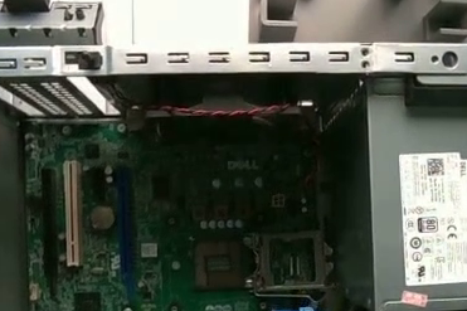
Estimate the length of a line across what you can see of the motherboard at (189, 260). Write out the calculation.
True span ≈ 24.4 cm
Opposite edges: (29, 264), (326, 257)
Span in the image = √((326 - 29)² + (264 - 257)²) = 297 px
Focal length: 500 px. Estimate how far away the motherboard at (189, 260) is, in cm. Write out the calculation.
Depth = focal length × true span / span in the image = 500 × 24.4 / 297 = 41.1 cm
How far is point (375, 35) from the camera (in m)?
0.448
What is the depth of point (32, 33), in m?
0.299
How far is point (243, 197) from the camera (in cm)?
42.2
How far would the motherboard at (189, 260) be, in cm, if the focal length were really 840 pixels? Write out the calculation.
Depth = focal length × true span / span in the image = 840 × 24.4 / 297 = 69.0 cm
